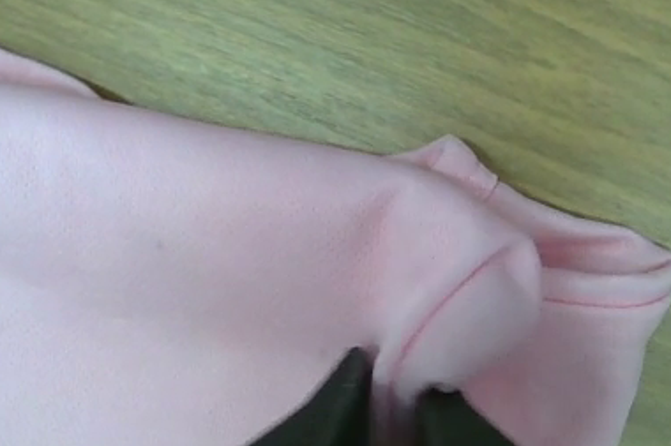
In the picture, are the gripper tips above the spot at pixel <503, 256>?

no

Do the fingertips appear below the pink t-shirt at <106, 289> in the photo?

yes

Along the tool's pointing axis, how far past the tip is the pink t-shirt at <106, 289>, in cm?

~3 cm

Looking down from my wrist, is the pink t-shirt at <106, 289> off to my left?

yes

